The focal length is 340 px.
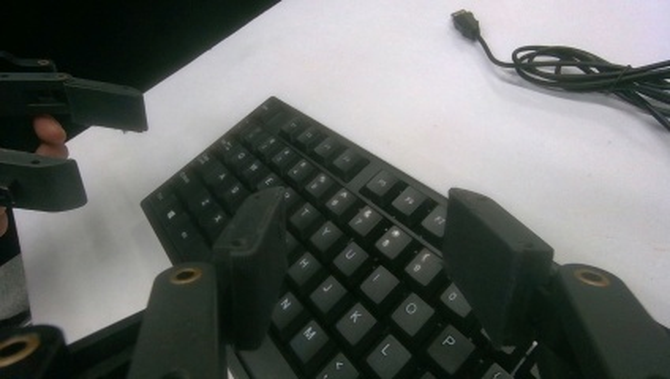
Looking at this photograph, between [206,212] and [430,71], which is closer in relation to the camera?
[206,212]

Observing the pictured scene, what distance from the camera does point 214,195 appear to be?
223mm

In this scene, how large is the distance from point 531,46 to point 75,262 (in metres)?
0.356

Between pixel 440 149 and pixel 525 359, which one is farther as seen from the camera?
pixel 440 149

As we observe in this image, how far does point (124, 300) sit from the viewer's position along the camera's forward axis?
21.2 cm

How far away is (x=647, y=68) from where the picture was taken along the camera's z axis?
186mm

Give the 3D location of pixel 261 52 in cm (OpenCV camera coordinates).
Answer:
(-7.8, -14.6, 36.7)

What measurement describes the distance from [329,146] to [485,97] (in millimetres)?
114

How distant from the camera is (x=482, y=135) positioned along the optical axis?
21.3cm

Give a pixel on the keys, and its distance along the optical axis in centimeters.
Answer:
(356, 229), 17.0 centimeters

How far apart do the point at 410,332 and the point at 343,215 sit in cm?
6.6

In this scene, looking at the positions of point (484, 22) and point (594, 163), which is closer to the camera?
point (594, 163)

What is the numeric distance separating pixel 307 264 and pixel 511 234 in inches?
4.34

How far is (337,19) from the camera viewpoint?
1.193ft

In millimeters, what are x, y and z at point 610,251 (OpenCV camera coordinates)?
(123, 28, 152)

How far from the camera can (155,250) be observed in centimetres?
23.2

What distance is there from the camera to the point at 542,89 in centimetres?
22.2

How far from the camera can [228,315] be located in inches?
2.64
